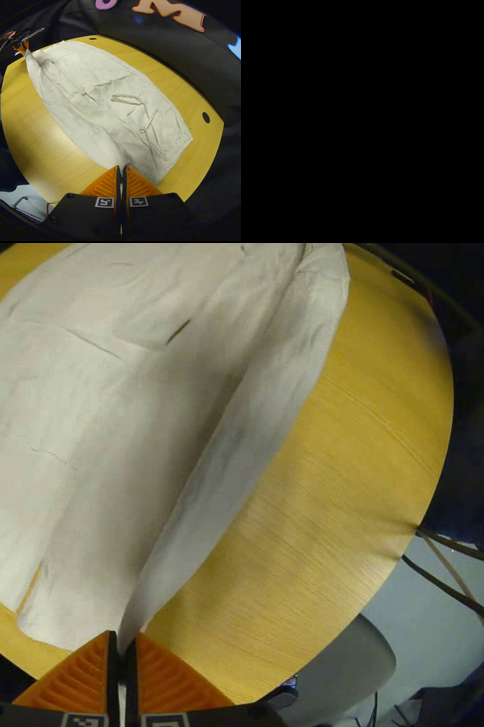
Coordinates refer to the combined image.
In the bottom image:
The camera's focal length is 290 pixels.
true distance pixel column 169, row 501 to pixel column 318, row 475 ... 11.1 cm
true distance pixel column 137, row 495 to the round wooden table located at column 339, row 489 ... 15.0 cm
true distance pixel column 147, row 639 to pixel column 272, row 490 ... 13.6 cm
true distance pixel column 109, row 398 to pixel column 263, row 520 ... 14.9 cm
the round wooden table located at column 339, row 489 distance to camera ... 21.2 cm
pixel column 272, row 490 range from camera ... 20.4 cm
